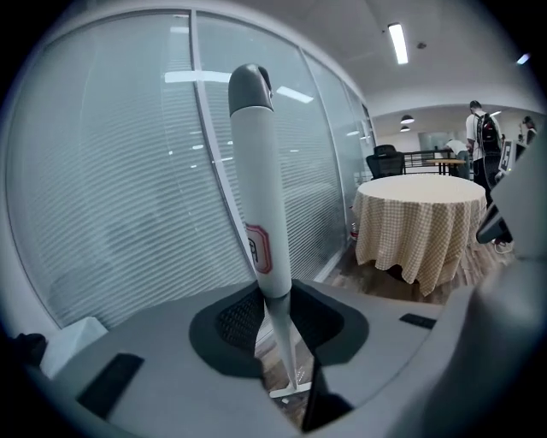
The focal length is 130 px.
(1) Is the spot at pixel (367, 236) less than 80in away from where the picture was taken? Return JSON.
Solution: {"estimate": true}
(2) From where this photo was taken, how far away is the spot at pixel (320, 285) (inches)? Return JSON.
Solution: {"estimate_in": 3}
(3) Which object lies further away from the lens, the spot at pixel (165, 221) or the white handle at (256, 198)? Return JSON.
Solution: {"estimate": "spot at pixel (165, 221)"}
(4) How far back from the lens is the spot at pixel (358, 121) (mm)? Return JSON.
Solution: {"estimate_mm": 1737}
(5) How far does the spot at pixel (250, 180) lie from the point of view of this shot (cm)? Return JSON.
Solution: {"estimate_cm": 6}
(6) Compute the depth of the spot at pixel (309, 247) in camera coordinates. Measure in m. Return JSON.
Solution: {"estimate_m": 0.95}
